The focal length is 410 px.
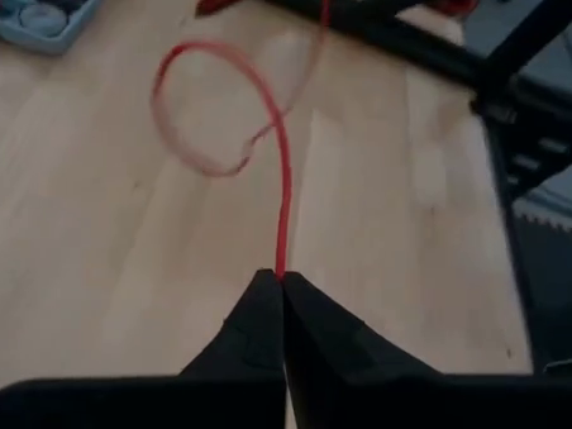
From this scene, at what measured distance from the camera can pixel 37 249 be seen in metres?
0.28

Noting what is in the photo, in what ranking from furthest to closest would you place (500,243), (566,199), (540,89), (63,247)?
(566,199), (540,89), (500,243), (63,247)

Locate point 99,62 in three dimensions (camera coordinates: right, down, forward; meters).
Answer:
(-0.186, -0.152, 0.391)

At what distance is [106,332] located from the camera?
27.3 cm

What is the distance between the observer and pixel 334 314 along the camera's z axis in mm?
79

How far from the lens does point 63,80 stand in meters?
0.36

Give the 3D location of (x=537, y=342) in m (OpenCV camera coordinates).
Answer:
(0.244, 0.125, 0.422)

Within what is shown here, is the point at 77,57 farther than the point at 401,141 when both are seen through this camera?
No

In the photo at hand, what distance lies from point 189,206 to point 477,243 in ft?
1.05

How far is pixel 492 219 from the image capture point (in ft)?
1.64

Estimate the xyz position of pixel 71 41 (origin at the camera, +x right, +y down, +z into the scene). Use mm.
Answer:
(-212, -172, 384)

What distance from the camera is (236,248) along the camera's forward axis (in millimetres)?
347

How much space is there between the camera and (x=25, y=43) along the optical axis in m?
0.35

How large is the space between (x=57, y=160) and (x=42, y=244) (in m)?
0.08

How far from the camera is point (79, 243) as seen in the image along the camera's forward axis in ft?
0.97

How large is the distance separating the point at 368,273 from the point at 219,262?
14.3cm

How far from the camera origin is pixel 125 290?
293 mm

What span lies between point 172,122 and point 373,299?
25.1 centimetres

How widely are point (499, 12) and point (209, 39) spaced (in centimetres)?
312.5

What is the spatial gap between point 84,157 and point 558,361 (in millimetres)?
473

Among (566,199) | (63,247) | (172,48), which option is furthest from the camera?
(566,199)

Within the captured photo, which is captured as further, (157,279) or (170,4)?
(170,4)
